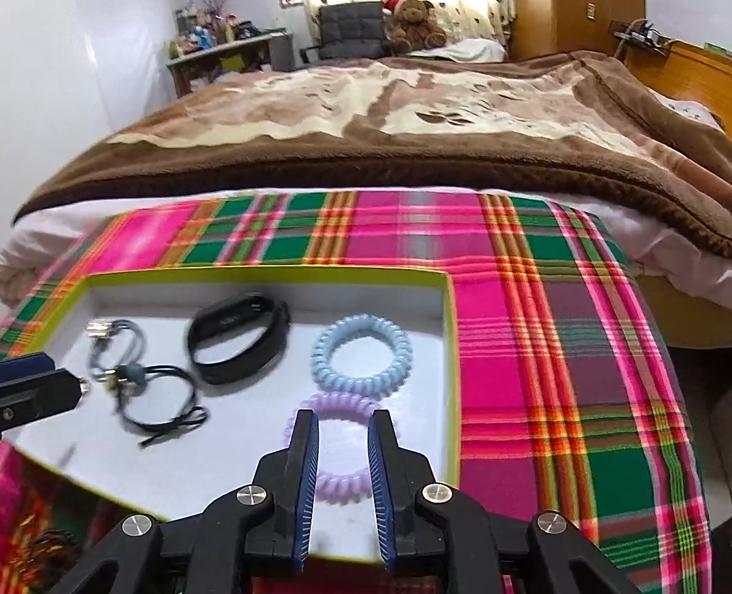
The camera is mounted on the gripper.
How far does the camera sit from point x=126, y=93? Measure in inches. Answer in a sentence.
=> Point x=126, y=93 appears at a camera distance of 60.7 in.
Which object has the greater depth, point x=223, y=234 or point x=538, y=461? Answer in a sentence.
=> Depth comparison of point x=223, y=234 and point x=538, y=461: the farther is point x=223, y=234.
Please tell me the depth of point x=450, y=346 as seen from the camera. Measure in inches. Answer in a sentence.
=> Point x=450, y=346 lies at roughly 7.0 in from the camera.
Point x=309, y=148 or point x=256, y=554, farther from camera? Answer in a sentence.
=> From the camera's viewpoint, the farther of point x=309, y=148 and point x=256, y=554 is point x=309, y=148.
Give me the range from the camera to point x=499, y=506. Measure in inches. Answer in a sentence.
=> Point x=499, y=506 appears at a camera distance of 5.4 in.
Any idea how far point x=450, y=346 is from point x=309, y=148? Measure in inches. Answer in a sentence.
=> Point x=450, y=346 and point x=309, y=148 sit about 16.0 in from each other.
